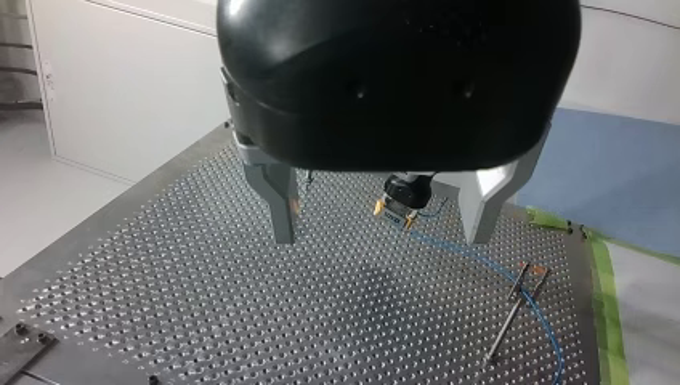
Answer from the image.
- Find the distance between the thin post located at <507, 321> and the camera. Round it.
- It's roughly 63 cm from the lens.
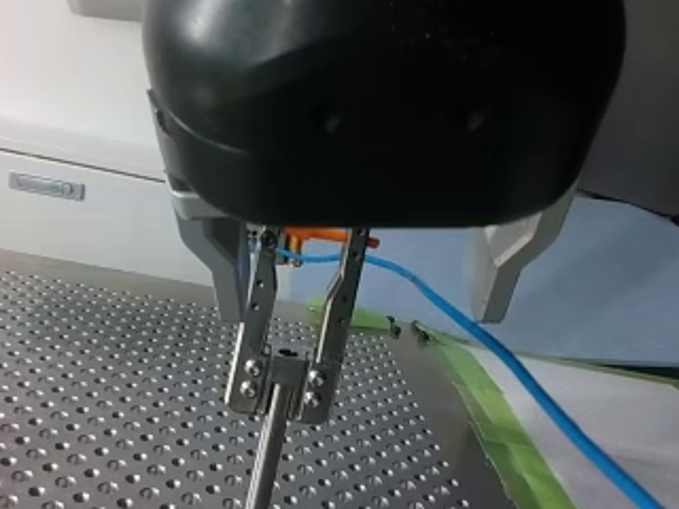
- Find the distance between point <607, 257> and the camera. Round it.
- It's roughly 96 cm from the lens.
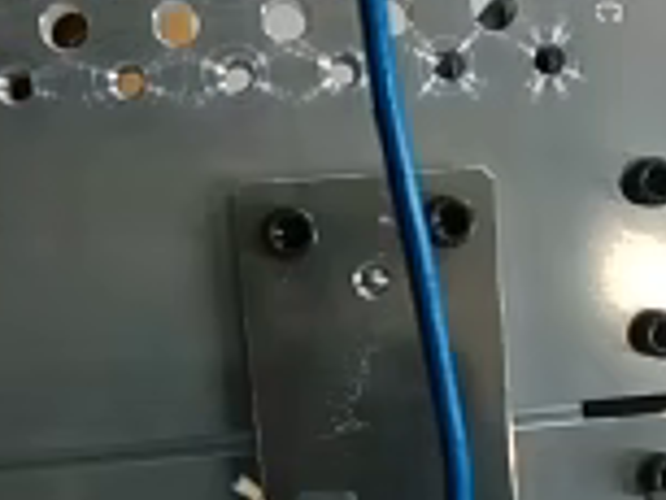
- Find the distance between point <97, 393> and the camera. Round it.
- It's roughly 25 cm from the lens.
